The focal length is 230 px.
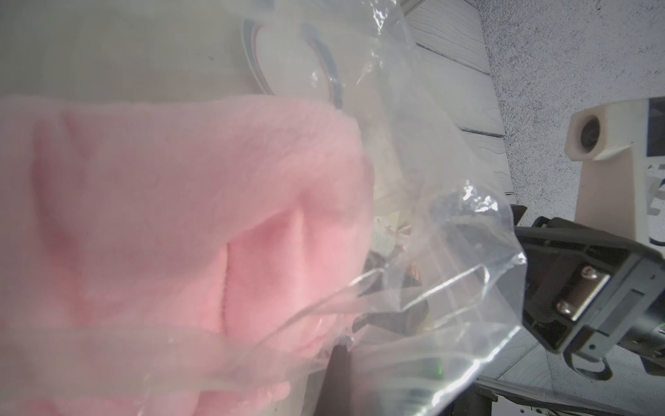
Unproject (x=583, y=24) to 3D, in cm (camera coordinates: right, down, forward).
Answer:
(45.1, -32.6, 42.5)

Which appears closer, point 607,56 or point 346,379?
point 346,379

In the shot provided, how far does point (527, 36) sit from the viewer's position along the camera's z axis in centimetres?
47.0

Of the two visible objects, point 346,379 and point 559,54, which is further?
point 559,54

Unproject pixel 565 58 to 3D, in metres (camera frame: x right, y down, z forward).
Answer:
(0.442, -0.285, 0.450)

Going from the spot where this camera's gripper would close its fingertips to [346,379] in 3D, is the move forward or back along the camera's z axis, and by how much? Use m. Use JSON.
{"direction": "back", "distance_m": 0.020}

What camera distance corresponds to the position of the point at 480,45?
1.675ft

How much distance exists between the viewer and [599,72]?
1.412ft

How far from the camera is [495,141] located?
1.766 ft

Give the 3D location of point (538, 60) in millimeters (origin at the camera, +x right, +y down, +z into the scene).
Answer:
(409, -294, 472)

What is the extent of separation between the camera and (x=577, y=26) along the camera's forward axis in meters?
0.43

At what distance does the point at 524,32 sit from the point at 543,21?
0.03 m

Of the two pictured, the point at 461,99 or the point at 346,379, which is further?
the point at 461,99

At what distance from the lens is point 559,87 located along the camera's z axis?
18.34 inches

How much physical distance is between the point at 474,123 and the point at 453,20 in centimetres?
21.0

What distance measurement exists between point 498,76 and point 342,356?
64.8cm

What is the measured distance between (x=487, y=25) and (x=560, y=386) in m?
0.89

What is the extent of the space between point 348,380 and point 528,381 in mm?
947

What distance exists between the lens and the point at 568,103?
1.525 ft

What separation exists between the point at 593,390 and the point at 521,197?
0.51 meters

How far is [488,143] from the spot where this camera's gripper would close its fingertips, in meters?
0.60

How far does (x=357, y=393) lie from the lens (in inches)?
2.63

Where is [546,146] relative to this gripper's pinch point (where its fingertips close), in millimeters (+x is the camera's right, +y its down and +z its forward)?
(454, -189, 407)

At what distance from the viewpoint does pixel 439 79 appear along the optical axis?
20.41 inches
